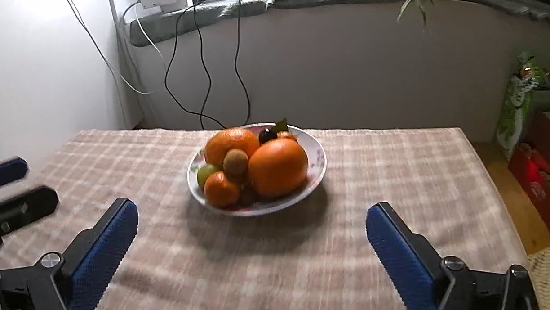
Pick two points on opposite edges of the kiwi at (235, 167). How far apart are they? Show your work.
Physical size ≈ 3.8 cm
Endpoints: (235, 149), (235, 183)
Size in the image = 183 − 149 = 34 px
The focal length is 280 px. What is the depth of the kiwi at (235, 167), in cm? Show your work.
Depth = focal length × physical size ÷ size in the image = 280 × 3.8 ÷ 34 = 31.3 cm
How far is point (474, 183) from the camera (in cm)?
27.2
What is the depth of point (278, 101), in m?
0.751
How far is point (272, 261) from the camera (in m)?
0.255
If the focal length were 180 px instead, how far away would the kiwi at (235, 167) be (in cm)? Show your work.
Depth = focal length × physical size ÷ size in the image = 180 × 3.8 ÷ 34 = 20.1 cm
